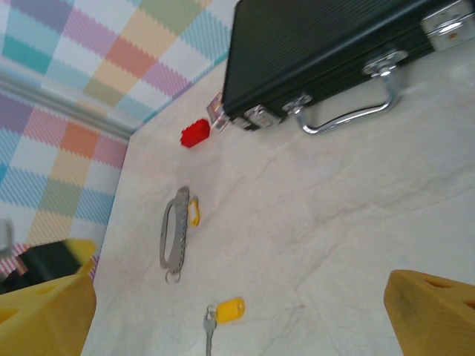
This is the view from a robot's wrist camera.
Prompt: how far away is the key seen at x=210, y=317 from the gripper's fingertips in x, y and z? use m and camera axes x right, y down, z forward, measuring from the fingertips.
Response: (-0.031, 0.137, 0.269)

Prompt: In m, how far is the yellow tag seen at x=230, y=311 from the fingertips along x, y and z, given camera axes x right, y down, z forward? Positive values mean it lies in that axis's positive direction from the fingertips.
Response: (-0.006, 0.118, 0.244)

